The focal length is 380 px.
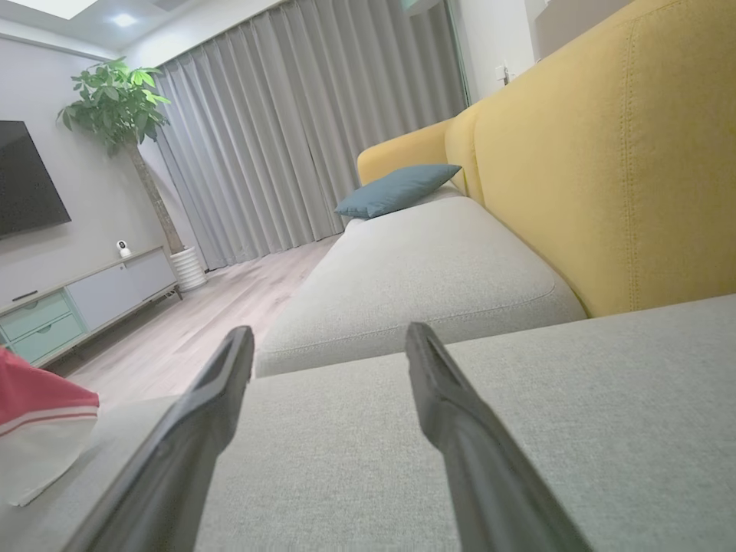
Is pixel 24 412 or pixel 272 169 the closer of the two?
pixel 24 412

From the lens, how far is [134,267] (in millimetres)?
2647

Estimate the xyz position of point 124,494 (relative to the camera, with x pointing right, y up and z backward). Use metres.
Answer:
(-0.039, -0.035, -0.054)

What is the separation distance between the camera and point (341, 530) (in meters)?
0.222

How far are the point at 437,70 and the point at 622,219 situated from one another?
10.966ft

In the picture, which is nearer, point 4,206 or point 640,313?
point 640,313

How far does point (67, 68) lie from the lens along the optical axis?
2.895 meters

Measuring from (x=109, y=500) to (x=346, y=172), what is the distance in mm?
3808

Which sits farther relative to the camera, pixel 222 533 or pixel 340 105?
pixel 340 105

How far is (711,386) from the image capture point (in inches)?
10.53

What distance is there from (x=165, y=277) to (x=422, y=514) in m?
3.217

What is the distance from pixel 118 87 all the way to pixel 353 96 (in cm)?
194.7

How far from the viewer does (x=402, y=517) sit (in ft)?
0.726

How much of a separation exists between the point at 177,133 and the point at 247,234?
122.9 centimetres

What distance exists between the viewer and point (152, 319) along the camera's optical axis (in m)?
2.709

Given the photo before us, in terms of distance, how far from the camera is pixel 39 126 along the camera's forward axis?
252.0cm

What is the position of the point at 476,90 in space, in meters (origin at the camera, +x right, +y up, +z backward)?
(0.776, 1.341, -2.946)

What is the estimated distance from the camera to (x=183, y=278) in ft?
10.771

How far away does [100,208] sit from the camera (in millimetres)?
2878

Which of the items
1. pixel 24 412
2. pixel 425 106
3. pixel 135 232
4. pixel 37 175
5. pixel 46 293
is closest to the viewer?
pixel 24 412

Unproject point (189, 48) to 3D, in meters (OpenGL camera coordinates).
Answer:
(-1.663, 2.127, -3.488)

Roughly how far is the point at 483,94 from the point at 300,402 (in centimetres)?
282.6

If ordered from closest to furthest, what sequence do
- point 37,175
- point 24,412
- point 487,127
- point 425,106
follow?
point 24,412
point 487,127
point 37,175
point 425,106
